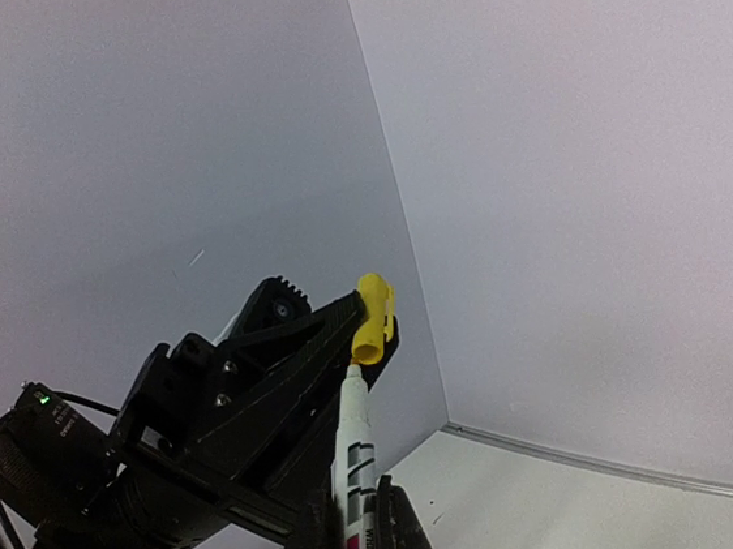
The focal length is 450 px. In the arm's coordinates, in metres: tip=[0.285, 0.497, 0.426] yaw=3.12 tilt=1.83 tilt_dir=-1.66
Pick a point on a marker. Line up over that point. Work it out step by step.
Marker: at (352, 444)
Spot straight below the gripper: (363, 504)
Error right in the picture ≈ 0.000 m
Error up in the picture ≈ 0.014 m
Picture right, in the arm's axes = (cos(yaw), sin(yaw)) = (cos(3.12), sin(3.12)) = (-1.000, 0.022)
Picture up, in the arm's axes = (-sin(yaw), cos(yaw)) = (-0.022, -1.000)
Move = error right × picture right + error up × picture up = 0.000 × (-1.000, 0.022) + 0.014 × (-0.022, -1.000) = (0.000, -0.014) m
New position = tip + move = (0.285, 0.497) + (0.000, -0.014) = (0.285, 0.483) m
Length of the move = √(0.000² + (-0.014)²) = 0.014 m
Lined up before moving (within 0.02 m)? 0.014 < 0.02, so yes
